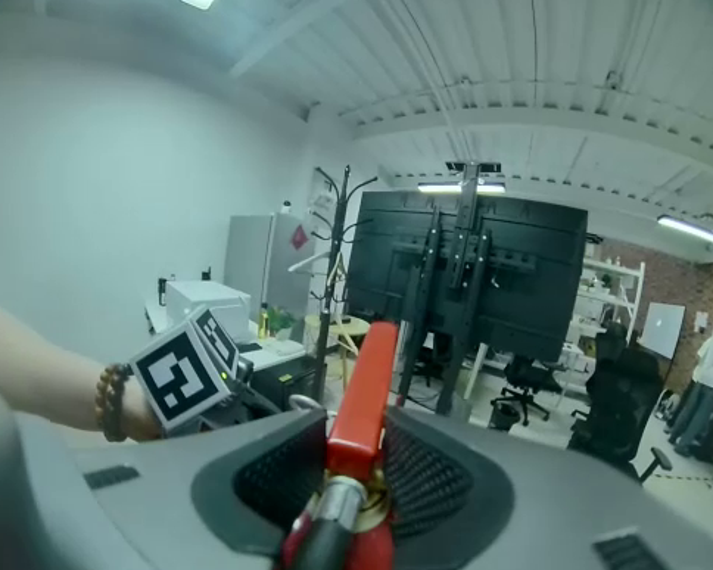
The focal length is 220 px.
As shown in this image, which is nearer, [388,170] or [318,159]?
[318,159]

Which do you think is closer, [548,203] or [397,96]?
[548,203]

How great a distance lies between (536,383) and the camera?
171.4cm

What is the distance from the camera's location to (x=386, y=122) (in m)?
2.16

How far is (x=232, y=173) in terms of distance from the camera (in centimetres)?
159.7

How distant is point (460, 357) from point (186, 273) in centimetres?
190.3

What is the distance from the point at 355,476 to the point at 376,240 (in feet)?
3.96

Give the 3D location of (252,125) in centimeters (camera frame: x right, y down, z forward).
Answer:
(-90.6, -140.9, 162.3)

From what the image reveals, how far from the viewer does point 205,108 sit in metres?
1.27

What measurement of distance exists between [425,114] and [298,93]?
129.7 cm

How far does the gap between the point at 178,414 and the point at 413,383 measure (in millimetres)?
2513

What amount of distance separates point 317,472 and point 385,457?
3.4cm

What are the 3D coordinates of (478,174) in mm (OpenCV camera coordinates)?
(536, -492, 862)

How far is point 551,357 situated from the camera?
2.452 ft

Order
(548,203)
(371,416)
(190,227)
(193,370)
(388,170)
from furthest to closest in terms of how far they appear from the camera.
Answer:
(388,170) → (190,227) → (548,203) → (193,370) → (371,416)

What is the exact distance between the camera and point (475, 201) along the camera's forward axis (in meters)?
0.88

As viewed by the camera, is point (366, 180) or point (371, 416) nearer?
point (371, 416)

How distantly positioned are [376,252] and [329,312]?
426 millimetres

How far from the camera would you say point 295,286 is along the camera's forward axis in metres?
1.72

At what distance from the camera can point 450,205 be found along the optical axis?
102.9 centimetres

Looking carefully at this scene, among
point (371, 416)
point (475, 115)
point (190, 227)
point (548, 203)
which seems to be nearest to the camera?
point (371, 416)

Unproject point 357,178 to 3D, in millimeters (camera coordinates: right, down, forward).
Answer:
(11, -1367, 2719)

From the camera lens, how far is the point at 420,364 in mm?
2464
